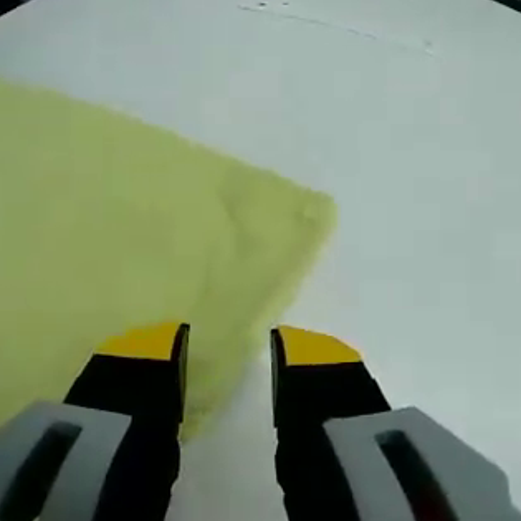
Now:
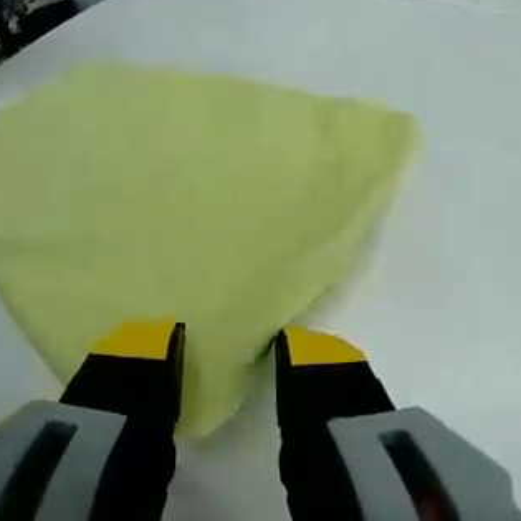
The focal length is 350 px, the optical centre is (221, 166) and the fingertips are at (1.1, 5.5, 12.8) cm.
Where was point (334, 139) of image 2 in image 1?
[245, 217]
